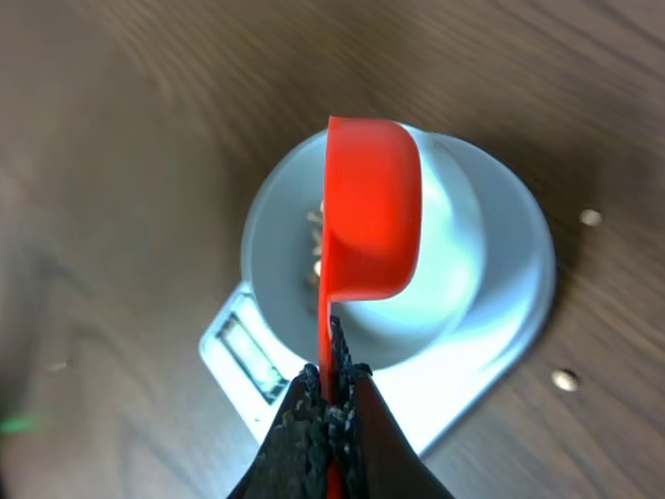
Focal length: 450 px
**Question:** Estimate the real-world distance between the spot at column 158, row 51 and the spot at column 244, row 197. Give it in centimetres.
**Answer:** Best guess: 20.5 centimetres.

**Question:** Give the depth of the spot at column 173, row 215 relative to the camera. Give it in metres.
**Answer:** 0.380 metres or so.

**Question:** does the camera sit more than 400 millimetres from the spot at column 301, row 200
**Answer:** No.

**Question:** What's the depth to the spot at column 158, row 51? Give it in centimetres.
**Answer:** Estimated at 43.6 centimetres.

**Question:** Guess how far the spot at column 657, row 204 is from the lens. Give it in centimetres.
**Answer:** The camera is 23.3 centimetres from the spot at column 657, row 204.

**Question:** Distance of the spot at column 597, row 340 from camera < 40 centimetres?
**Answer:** Yes.

